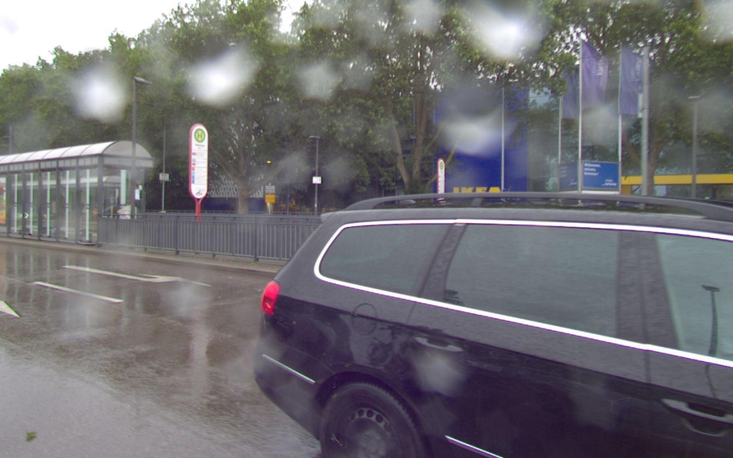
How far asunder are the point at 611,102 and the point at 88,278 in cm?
3377

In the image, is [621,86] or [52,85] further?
[52,85]

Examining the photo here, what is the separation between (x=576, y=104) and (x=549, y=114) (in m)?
4.66

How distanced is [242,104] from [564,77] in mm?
21389

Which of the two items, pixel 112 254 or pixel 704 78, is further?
pixel 704 78

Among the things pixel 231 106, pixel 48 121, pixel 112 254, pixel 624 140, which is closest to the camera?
pixel 112 254

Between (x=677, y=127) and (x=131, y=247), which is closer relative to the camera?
(x=131, y=247)

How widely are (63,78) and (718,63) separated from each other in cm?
5259

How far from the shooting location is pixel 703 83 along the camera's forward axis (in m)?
29.8

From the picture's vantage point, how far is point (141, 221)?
13.8 meters

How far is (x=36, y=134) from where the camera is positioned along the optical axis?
55238 millimetres

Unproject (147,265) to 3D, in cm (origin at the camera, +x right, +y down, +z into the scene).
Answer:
(-508, 82, 1240)

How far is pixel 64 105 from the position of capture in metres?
50.3

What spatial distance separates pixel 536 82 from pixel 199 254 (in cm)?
2147

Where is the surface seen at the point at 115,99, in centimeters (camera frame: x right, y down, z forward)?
(-1816, -906, 3790)

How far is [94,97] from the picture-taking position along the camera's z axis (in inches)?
1710

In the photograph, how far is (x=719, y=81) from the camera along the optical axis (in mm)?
30192

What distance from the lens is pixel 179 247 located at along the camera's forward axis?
12.8 m

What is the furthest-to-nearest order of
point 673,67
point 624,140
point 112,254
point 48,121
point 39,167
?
1. point 48,121
2. point 624,140
3. point 673,67
4. point 39,167
5. point 112,254

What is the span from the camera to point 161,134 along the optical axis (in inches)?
1929

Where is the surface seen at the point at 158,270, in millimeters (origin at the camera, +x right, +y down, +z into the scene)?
(-4421, 850, 11360)

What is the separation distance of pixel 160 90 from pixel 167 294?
33538mm

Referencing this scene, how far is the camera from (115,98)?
3814 cm
